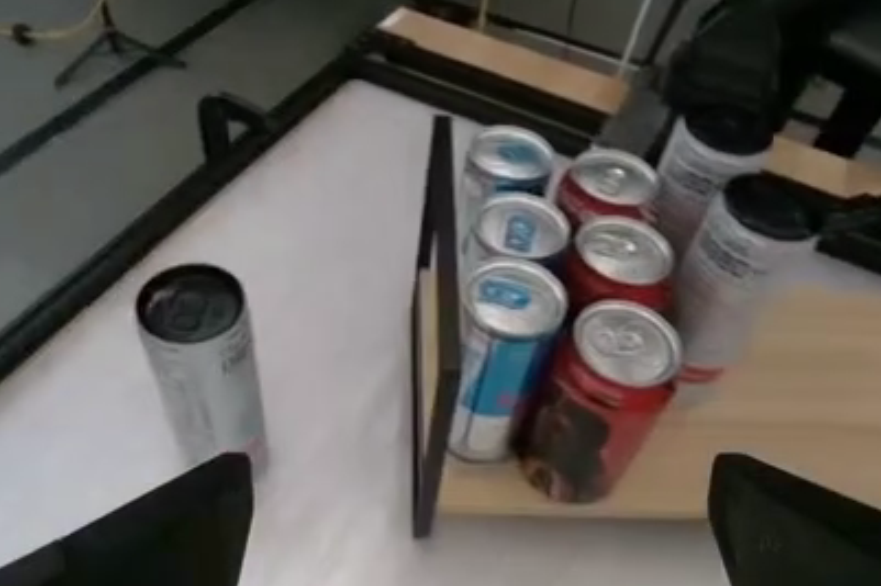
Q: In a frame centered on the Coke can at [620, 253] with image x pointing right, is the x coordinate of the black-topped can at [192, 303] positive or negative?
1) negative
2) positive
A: 1)
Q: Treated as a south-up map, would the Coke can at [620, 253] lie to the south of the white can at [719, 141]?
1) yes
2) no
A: 2)
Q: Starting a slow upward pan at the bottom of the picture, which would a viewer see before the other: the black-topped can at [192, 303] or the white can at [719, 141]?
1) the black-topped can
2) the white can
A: 1)
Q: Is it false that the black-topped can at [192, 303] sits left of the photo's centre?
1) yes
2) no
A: 2)
